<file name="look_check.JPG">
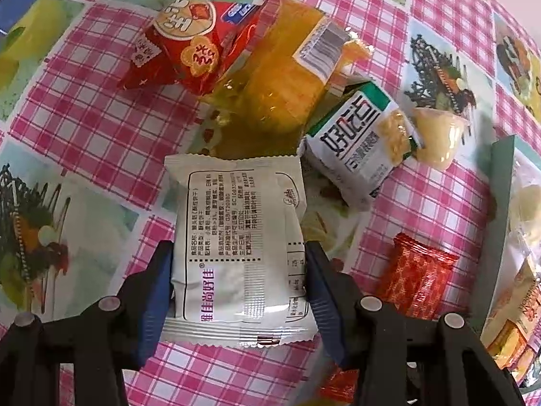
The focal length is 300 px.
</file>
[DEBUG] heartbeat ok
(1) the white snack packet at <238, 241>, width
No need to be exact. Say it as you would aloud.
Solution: forty-nine millimetres
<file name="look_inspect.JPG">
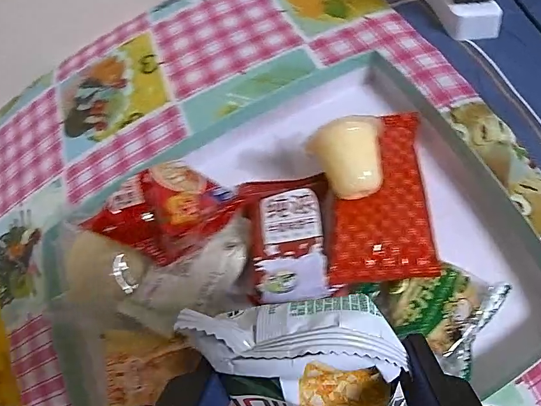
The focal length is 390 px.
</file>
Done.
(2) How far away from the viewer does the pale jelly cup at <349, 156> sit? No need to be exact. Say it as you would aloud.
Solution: two hundred eight millimetres
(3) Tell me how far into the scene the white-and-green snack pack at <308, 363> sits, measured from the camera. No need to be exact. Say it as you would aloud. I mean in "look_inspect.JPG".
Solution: ninety-four millimetres
